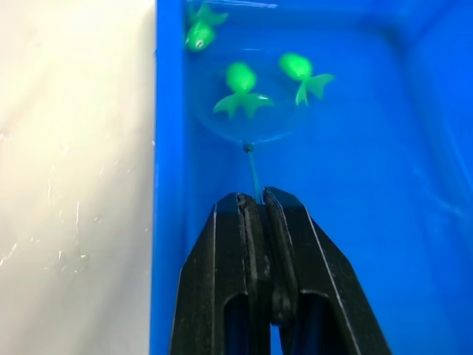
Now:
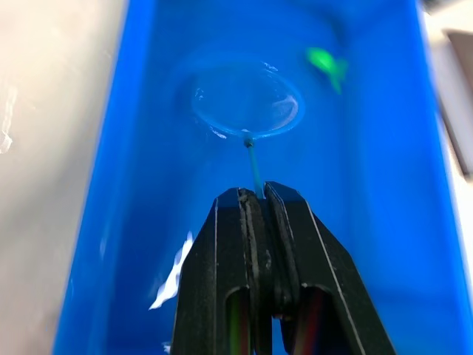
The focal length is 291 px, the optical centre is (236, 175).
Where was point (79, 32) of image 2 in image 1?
[122, 131]
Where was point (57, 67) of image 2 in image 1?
[109, 171]
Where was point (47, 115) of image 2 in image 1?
[109, 222]
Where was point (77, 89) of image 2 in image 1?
[130, 188]
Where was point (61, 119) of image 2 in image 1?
[122, 222]
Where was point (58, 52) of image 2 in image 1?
[107, 157]
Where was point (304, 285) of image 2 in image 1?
on the gripper
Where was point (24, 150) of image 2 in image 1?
[96, 262]
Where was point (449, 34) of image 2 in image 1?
out of view
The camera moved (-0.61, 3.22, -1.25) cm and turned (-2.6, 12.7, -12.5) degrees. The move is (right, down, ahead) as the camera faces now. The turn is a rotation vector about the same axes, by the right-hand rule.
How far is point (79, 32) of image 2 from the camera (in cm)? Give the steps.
Match in image 1: (122, 131)
Lens distortion: small
With the camera's turn undone = (122, 131) rotated by (2.6, -12.7, 12.5) degrees = (54, 77)
Disparity in y = 77 - 32 = 45 px
Pixels from centre = 77 - 175 = -98 px
Depth = (focal length * move down - pixels from centre * move ahead) / disparity = (291 * 3.22 - (-98) * (-1.25)) / 45 = (937.02 - 122.5) / 45 = 814.52 / 45 = 18.1 cm
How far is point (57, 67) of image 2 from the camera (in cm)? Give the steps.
Match in image 1: (109, 171)
Lens distortion: small
With the camera's turn undone = (109, 171) rotated by (2.6, -12.7, 12.5) degrees = (28, 117)
Disparity in y = 117 - 67 = 50 px
Pixels from centre = 117 - 175 = -58 px
Depth = (focal length * move down - pixels from centre * move ahead) / disparity = (291 * 3.22 - (-58) * (-1.25)) / 50 = (937.02 - 72.5) / 50 = 864.52 / 50 = 17.3 cm
